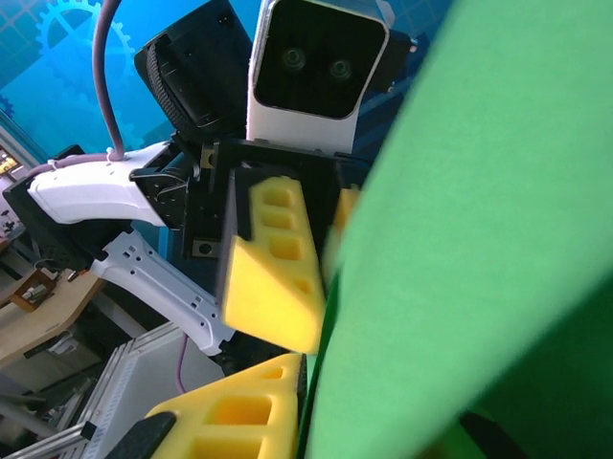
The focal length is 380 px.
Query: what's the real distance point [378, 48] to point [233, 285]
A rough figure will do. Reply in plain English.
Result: Point [378, 48] and point [233, 285] sit about 10 cm from each other.
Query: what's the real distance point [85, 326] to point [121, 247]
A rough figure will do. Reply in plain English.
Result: Point [85, 326] and point [121, 247] sit about 159 cm from each other.
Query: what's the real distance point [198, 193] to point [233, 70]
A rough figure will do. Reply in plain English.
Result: Point [198, 193] and point [233, 70] sit about 9 cm from each other.
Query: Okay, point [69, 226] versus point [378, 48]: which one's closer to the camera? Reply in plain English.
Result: Weighing point [69, 226] against point [378, 48] for camera distance, the nearer is point [378, 48].
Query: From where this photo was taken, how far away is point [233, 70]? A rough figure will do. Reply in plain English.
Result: Point [233, 70] has a depth from the camera of 21 cm.
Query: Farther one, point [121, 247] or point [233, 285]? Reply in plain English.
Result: As for point [121, 247] and point [233, 285], the farther away is point [121, 247].
